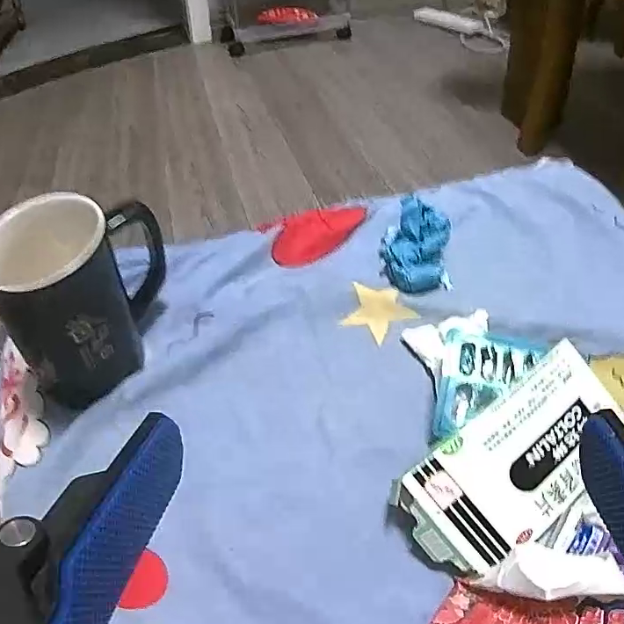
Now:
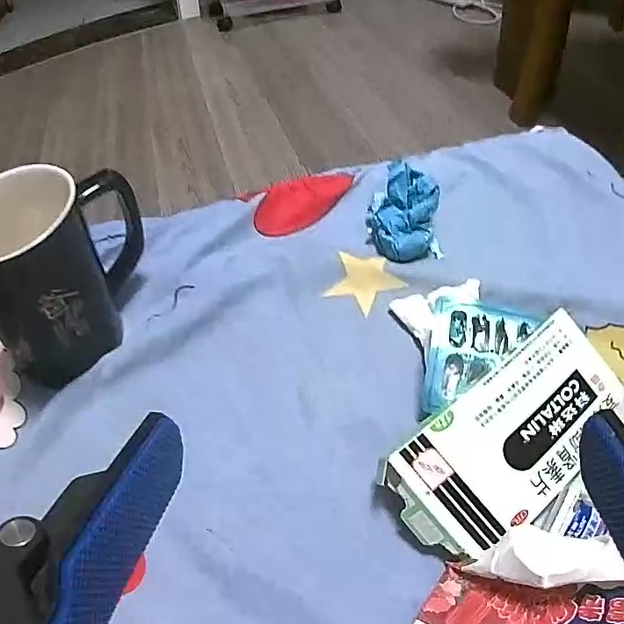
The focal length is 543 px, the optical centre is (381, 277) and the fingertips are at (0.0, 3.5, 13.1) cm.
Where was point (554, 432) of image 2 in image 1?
[557, 457]
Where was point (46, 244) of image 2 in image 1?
[76, 274]
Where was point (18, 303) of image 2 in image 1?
[42, 325]
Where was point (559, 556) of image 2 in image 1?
[561, 570]
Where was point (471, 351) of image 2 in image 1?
[480, 379]
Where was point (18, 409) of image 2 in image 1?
[41, 428]
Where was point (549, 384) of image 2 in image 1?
[553, 411]
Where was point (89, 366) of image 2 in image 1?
[111, 389]
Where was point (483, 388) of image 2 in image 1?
[491, 414]
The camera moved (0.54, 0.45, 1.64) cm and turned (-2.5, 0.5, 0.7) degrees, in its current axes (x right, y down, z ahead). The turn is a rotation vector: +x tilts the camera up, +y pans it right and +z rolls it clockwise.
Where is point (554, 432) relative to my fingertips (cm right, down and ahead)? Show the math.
Same point in image 1: (557, 457)
Lens distortion: too large to triangulate
Estimated depth ≈ 25.5 cm
Right of the camera ≈ 8.7 cm
Down from the camera ≈ 7.8 cm
From the fingertips = (right, down, depth) - fingertips = (8.7, 7.8, 25.5) - (0.0, 3.5, 13.1) = (8.7, 4.3, 12.4) cm
Between the fingers? no
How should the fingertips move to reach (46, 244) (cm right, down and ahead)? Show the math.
Same point in image 1: (76, 274)
Lens distortion: too large to triangulate
Estimated depth ≈ 22.7 cm
Right of the camera ≈ -16.3 cm
Down from the camera ≈ -1.6 cm
From the fingertips = (right, down, depth) - fingertips = (-16.3, -1.6, 22.7) - (0.0, 3.5, 13.1) = (-16.3, -5.1, 9.6) cm
Between the fingers? no
